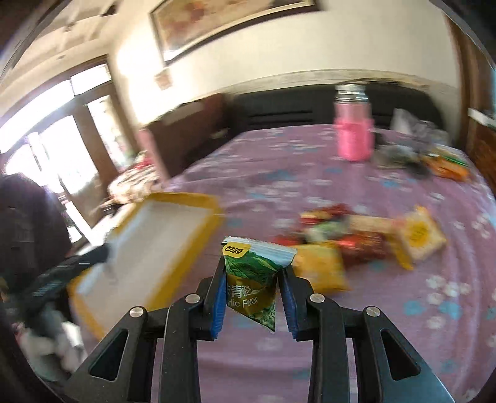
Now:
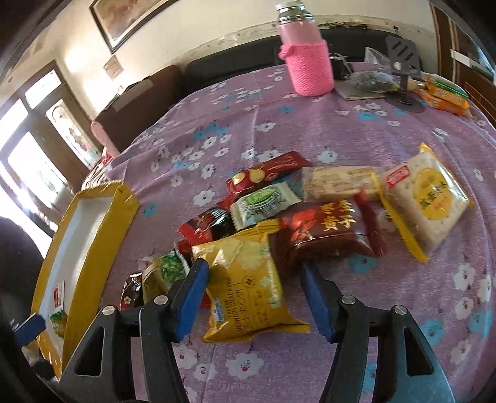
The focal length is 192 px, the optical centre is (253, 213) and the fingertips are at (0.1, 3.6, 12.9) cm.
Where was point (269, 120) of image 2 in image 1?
[326, 178]
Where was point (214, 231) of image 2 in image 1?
[299, 242]
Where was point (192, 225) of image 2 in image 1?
[280, 238]
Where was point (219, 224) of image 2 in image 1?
[301, 239]
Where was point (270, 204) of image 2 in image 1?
[332, 232]
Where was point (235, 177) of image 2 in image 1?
[306, 213]
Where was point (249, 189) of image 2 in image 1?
[317, 222]
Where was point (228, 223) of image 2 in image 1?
[307, 239]
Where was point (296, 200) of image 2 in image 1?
[346, 232]
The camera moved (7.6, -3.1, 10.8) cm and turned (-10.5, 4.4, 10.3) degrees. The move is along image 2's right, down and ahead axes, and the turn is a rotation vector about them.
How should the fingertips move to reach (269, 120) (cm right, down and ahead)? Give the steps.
Match in image 1: (326, 178)
Lens distortion: too large to triangulate
Depth by eye ≈ 25.0 cm
Right of the camera ≈ 2.4 cm
Down from the camera ≈ -13.2 cm
From the fingertips = (right, down, depth) - fingertips = (2.4, -13.2, 25.0) - (0.1, 3.6, 12.9) = (2.3, -16.8, 12.1) cm
Between the fingers? no
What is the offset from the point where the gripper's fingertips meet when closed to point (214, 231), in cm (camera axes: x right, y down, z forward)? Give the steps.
Match in image 1: (299, 242)
Lens distortion: small
With the camera's turn undone = (299, 242) rotated by (10.5, -4.4, -10.3) degrees = (285, 199)
Parallax in x = 285 - 214 = 71 px
Pixels from centre = 285 - 253 = 32 px
Depth = (focal length * move right - pixels from centre * move ahead) / parallax = (192 * 7.6 - 32 * 10.8) / 71 = (1459.2 - 345.6) / 71 = 1113.6 / 71 = 15.7 cm
Right of the camera = (x - centre x) * depth / focal length = (214 - 253) * 15.7 / 192 = -3.2 cm
Down from the camera = (y - centre y) * depth / focal length = (231 - 213) * 15.7 / 192 = 1.5 cm
From the fingertips = (right, down, depth) - fingertips = (-3.2, 1.5, 15.7) - (0.1, 3.6, 12.9) = (-3.3, -2.1, 2.8) cm
Between the fingers? no
